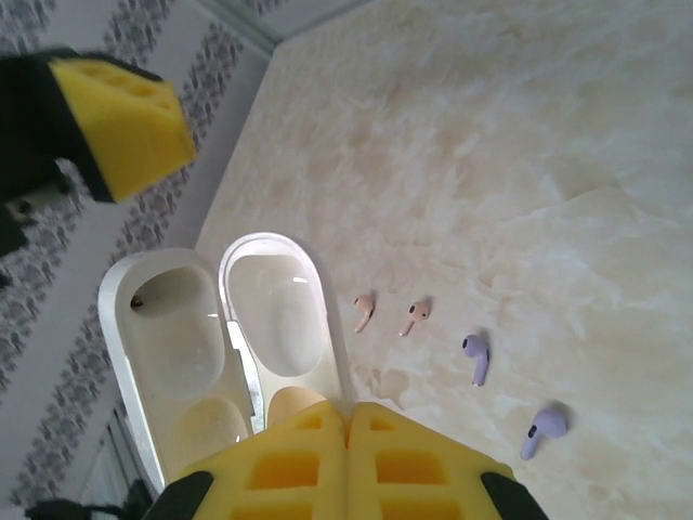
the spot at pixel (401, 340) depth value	33.8 centimetres.
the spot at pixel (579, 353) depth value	24.1 centimetres.
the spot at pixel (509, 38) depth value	35.7 centimetres.
